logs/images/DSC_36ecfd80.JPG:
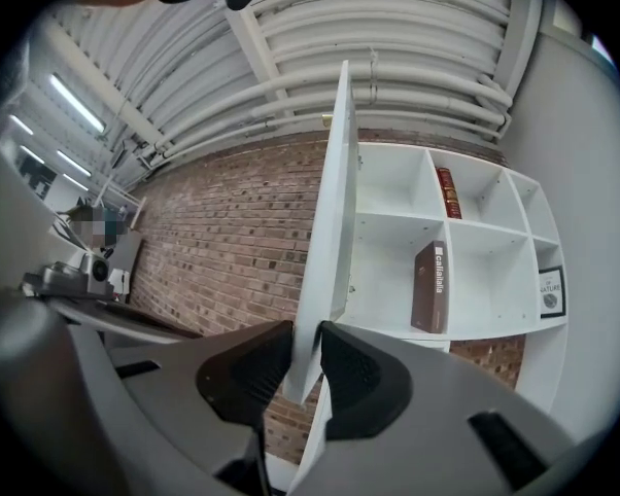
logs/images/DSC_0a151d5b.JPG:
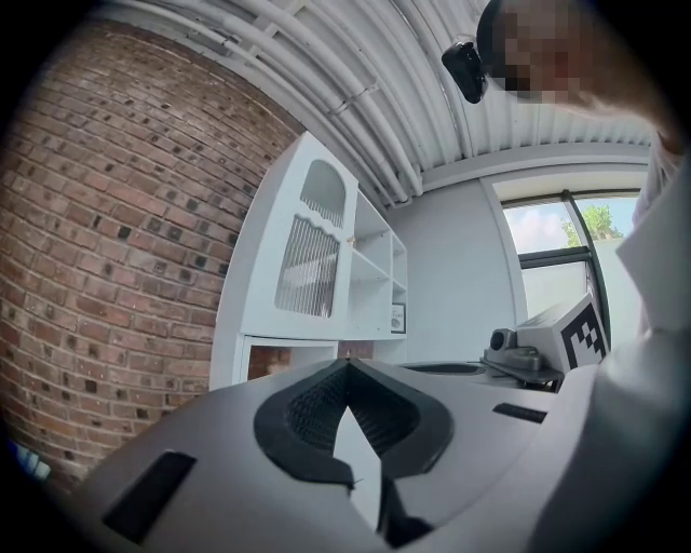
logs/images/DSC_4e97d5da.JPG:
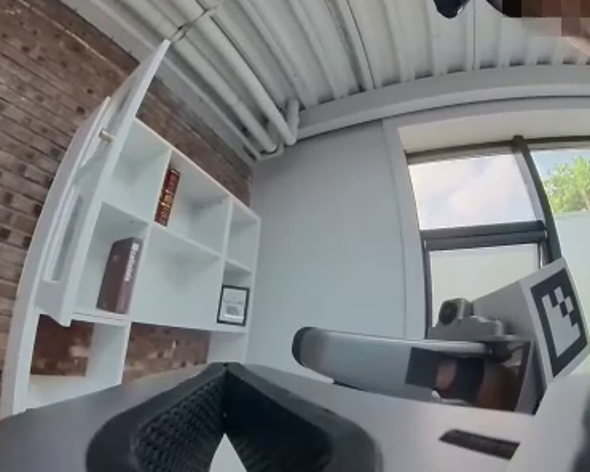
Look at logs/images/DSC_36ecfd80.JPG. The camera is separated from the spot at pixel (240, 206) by 99.5 centimeters.
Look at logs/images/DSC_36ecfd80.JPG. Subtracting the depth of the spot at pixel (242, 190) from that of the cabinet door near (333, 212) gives -92.2 centimeters.
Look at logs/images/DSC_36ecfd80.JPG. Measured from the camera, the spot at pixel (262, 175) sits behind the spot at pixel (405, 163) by 50.7 centimeters.
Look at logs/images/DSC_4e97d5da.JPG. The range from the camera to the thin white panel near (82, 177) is 45.1 centimeters.
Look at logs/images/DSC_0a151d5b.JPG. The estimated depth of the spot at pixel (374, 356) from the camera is 113.2 centimeters.
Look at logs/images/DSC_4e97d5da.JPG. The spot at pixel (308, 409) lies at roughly 7.3 centimeters from the camera.
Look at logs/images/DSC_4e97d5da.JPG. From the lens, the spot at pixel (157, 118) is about 108.3 centimeters away.
